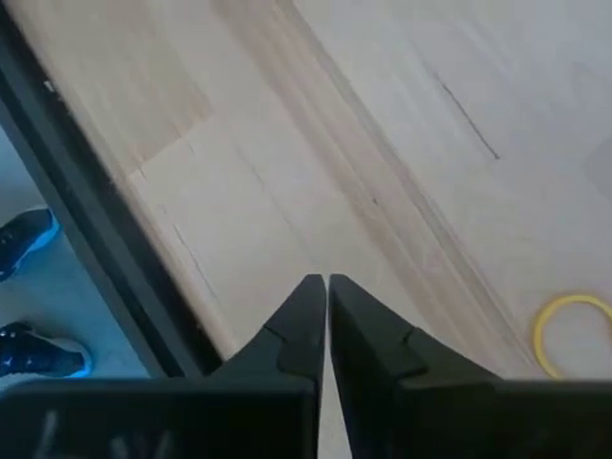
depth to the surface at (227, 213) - 15.5 centimeters
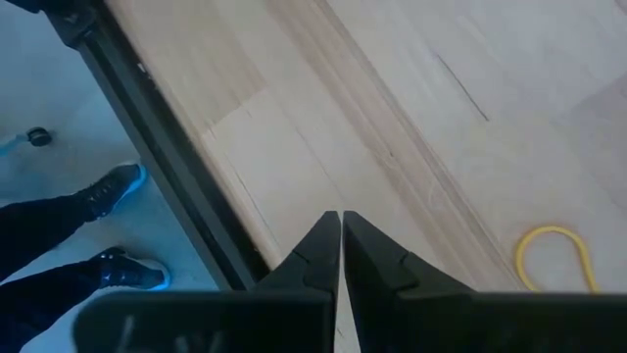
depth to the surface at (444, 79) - 14.2 centimeters
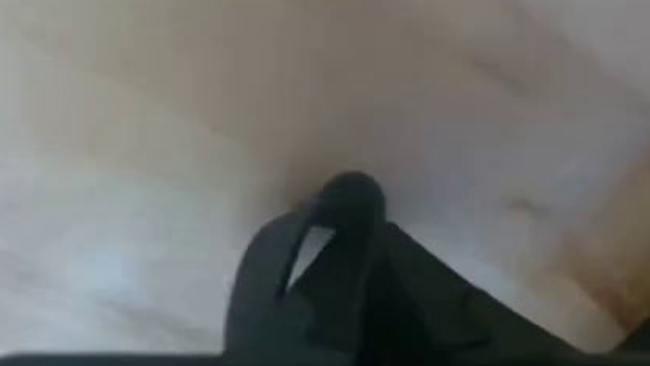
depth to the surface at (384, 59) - 8.6 centimeters
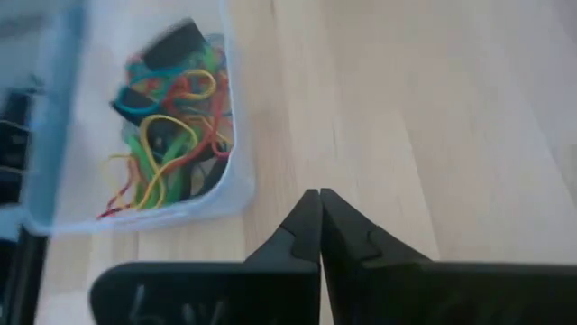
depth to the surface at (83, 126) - 29.1 centimeters
